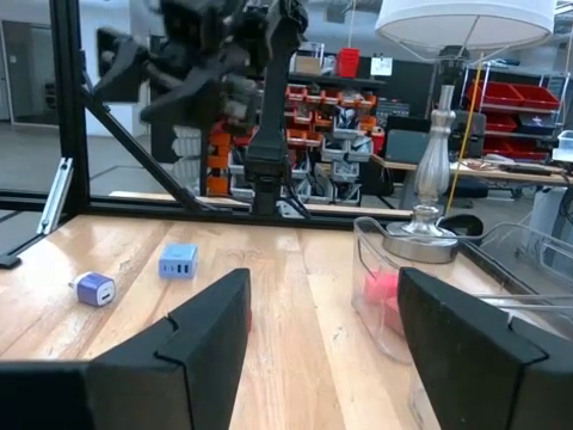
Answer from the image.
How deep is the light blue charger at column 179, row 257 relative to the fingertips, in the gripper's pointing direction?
0.372 m.
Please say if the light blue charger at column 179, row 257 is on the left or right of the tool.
Left.
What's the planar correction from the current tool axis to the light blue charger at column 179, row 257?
Left: 0.155 m / down: 0.179 m.
